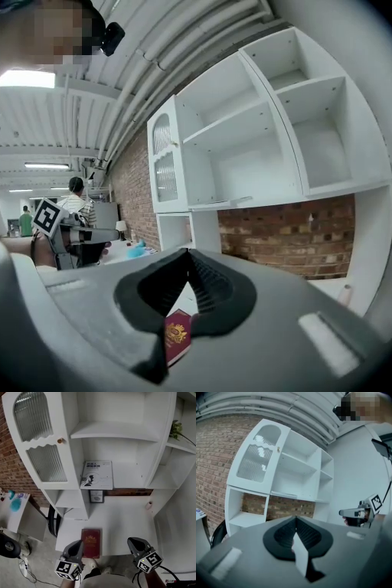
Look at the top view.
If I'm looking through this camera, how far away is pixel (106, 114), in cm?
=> About 141.4 cm from the camera.
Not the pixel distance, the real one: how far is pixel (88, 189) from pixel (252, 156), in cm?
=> It's about 347.6 cm.
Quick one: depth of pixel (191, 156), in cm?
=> I'd estimate 55.3 cm.
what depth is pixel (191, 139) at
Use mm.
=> Its depth is about 488 mm.
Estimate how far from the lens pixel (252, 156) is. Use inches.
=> Approximately 21.6 in.
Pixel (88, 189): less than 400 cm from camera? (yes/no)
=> Yes
